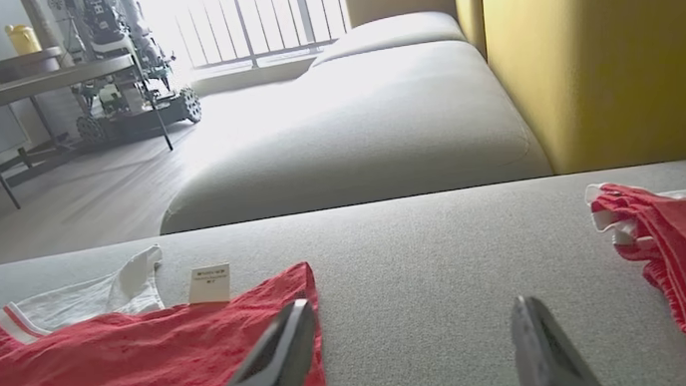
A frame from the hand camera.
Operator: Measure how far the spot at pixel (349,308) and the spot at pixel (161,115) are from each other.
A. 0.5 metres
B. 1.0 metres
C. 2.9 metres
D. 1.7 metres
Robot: C. 2.9 metres
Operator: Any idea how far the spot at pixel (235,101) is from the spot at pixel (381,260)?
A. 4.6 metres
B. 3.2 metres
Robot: B. 3.2 metres
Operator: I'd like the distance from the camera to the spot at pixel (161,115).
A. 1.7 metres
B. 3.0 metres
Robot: B. 3.0 metres
